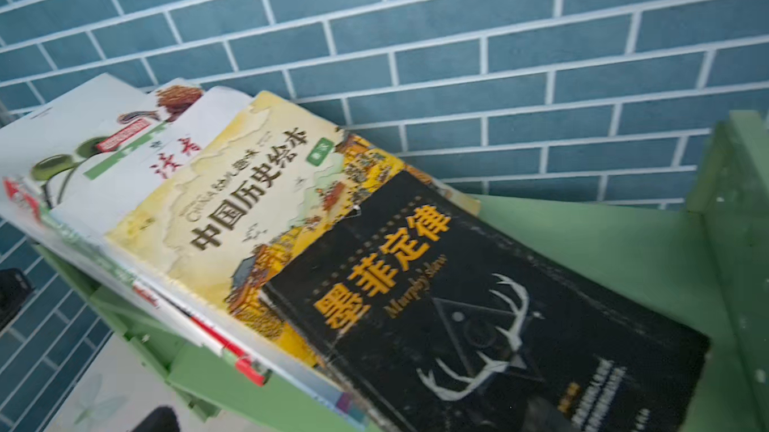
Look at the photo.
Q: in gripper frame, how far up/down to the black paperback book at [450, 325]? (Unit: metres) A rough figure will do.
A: 0.08 down
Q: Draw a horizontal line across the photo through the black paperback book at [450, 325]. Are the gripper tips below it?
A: yes
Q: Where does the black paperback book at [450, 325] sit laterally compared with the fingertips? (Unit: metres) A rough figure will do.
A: 0.07 to the right
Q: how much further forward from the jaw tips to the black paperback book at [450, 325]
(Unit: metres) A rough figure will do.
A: 0.11
